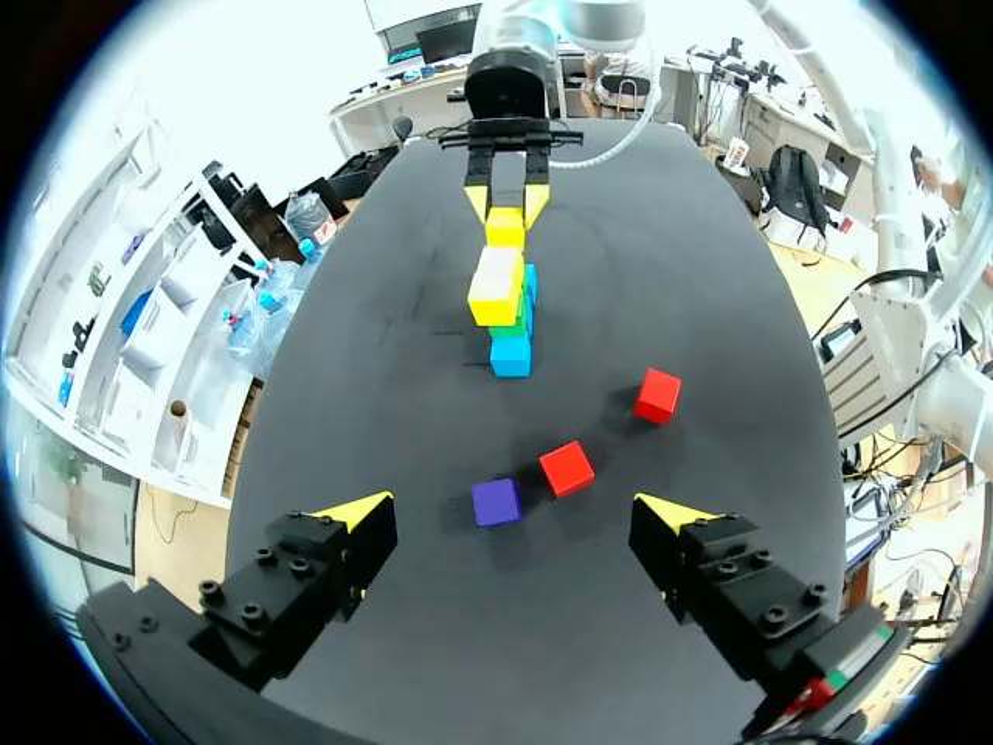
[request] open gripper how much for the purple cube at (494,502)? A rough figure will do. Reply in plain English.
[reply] The true width of the purple cube at (494,502) is 3 cm.
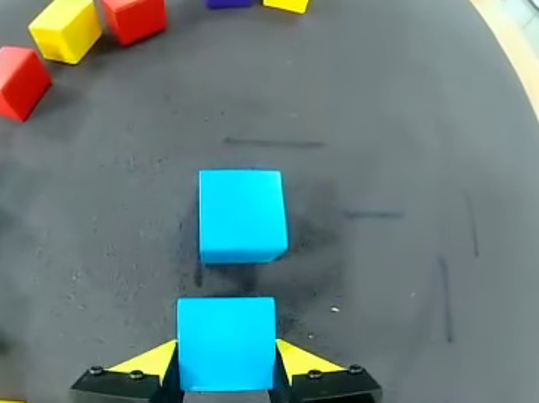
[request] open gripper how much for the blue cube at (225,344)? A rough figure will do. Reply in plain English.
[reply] The true width of the blue cube at (225,344) is 3 cm.
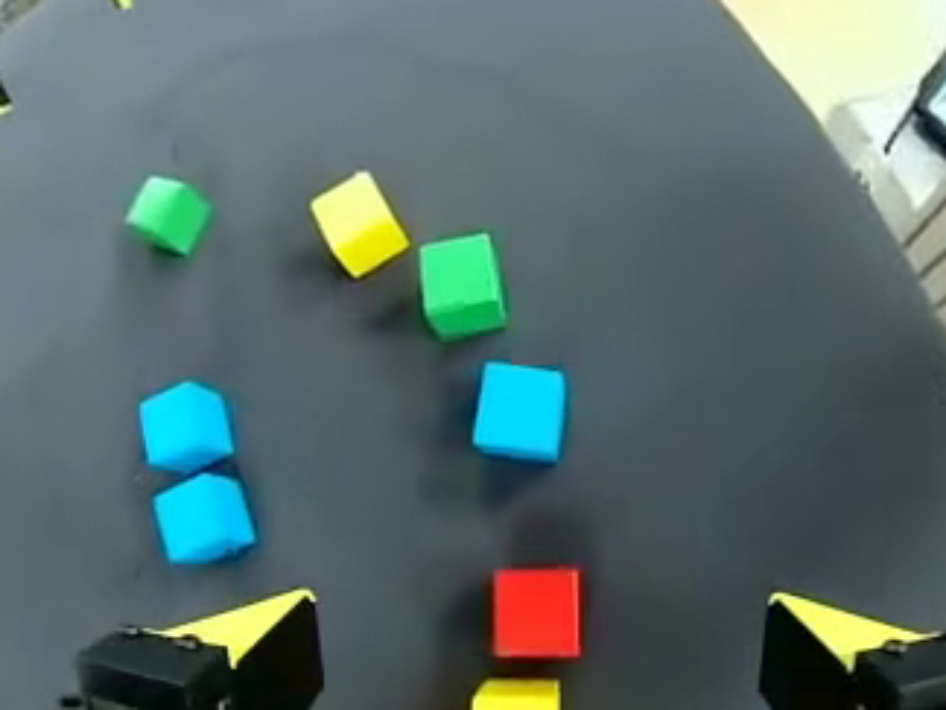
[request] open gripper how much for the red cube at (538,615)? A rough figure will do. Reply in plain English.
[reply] The true width of the red cube at (538,615) is 3 cm.
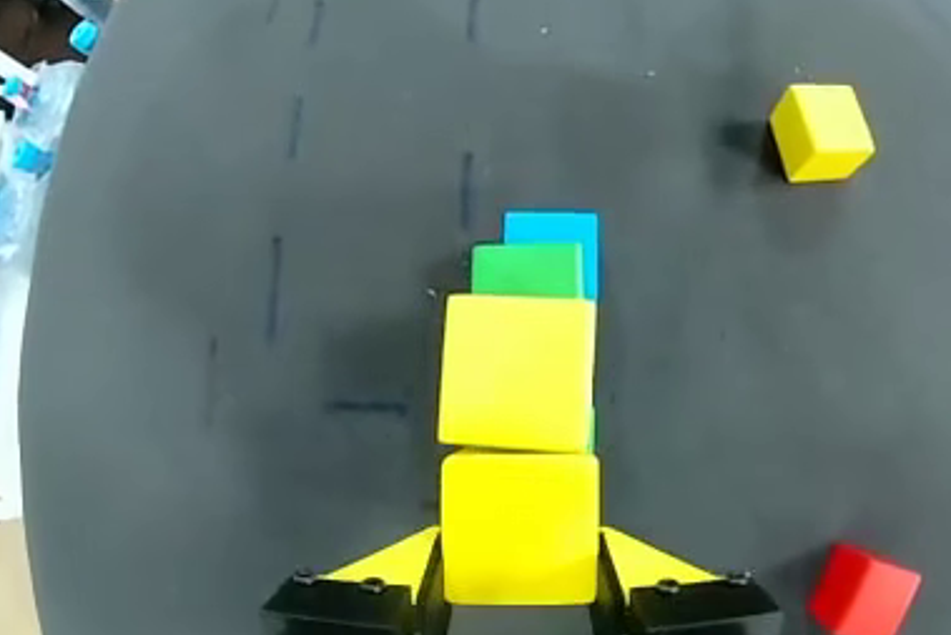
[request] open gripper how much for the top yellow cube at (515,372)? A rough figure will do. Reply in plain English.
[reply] The true width of the top yellow cube at (515,372) is 3 cm.
